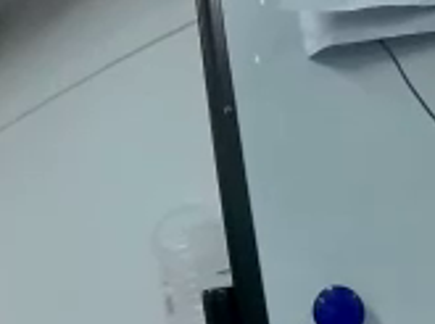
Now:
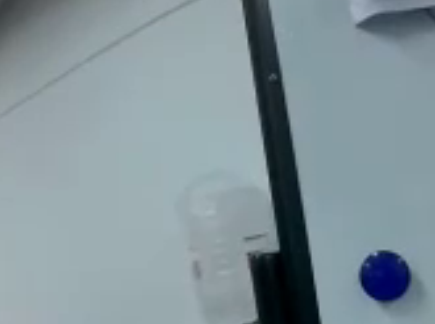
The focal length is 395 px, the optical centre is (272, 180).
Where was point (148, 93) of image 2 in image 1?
[124, 125]
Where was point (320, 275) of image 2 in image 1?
[273, 311]
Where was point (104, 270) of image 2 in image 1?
[76, 303]
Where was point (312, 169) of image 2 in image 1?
[266, 203]
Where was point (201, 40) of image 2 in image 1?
[178, 73]
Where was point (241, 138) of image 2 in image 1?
[216, 171]
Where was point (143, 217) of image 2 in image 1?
[117, 250]
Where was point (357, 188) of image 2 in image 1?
[310, 221]
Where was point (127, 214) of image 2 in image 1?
[101, 247]
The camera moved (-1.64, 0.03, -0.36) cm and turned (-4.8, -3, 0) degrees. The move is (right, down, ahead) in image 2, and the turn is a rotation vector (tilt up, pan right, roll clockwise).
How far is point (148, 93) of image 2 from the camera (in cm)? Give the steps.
Same point in image 1: (124, 125)
Lens distortion: too large to triangulate
Depth ≈ 163.4 cm
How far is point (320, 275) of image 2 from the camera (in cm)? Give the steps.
Same point in image 1: (273, 311)
Lens distortion: small
Without the rotation = (273, 311) rotated by (4.8, 3, 0) degrees = (293, 275)
Shift in x = 293 - 320 = -27 px
Pixels from centre = 293 - 272 = 21 px
Depth = (focal length · move right - pixels from centre · move ahead) / shift = (395 · (-1.64) - 21 · (-0.36)) / (-27) = (-647.8 - (-7.56)) / (-27) = -640.24 / (-27) = 23.7 cm
